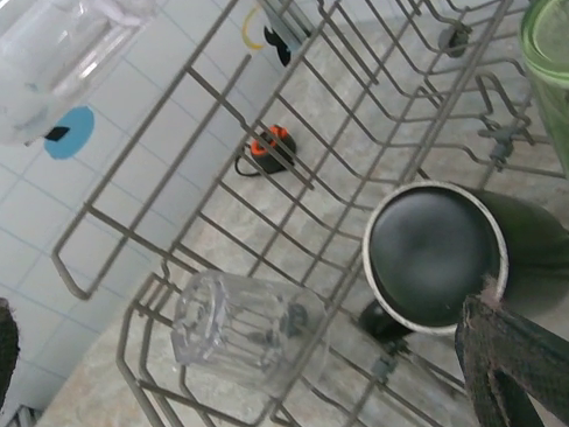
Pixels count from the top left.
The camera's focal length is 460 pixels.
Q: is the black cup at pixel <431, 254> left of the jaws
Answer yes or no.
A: no
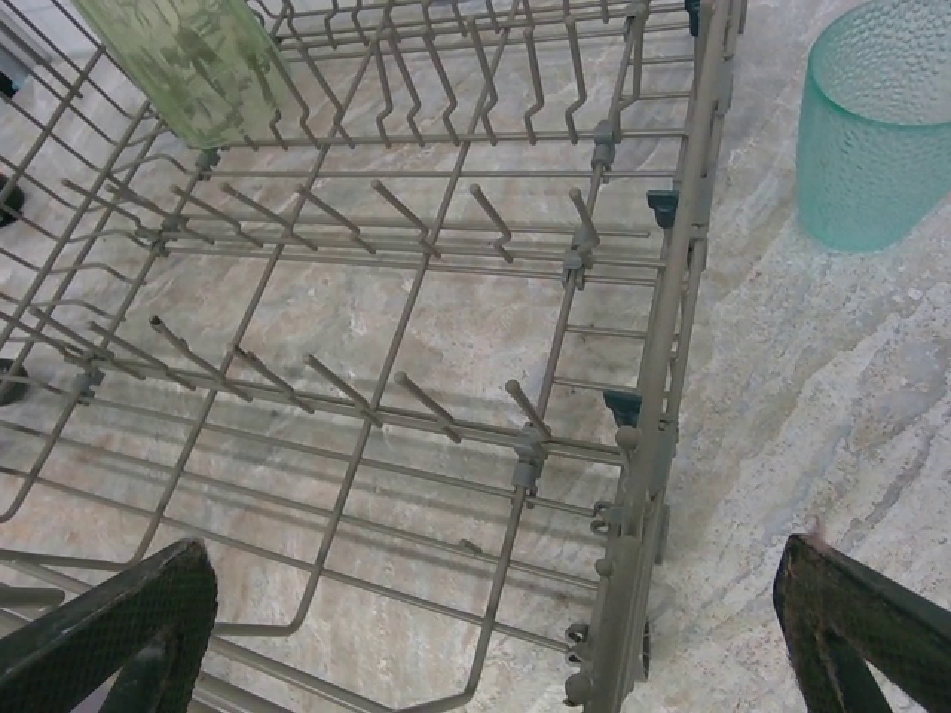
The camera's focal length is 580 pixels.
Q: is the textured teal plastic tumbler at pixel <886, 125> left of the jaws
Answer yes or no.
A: no
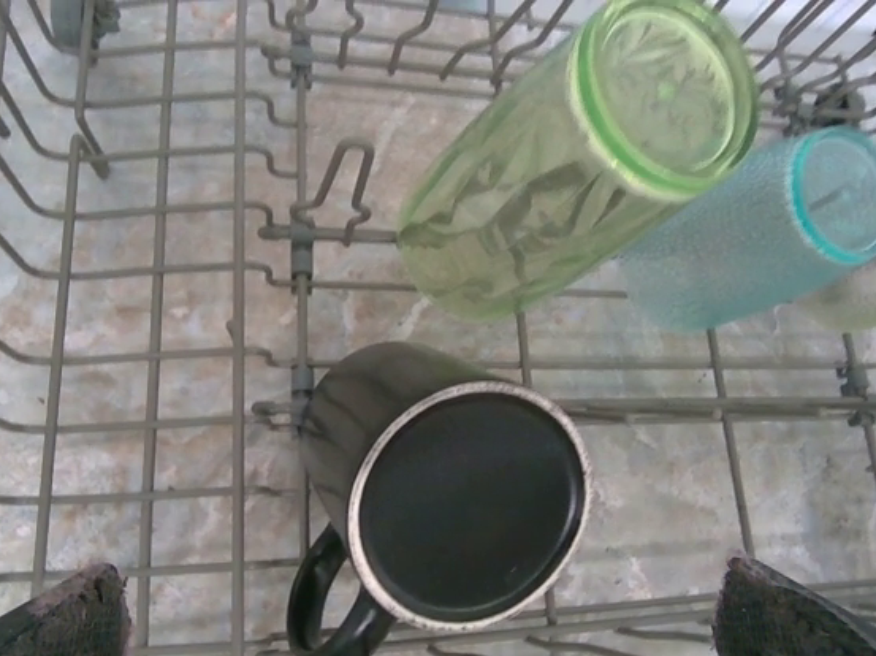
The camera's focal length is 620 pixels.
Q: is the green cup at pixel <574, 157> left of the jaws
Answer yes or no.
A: no
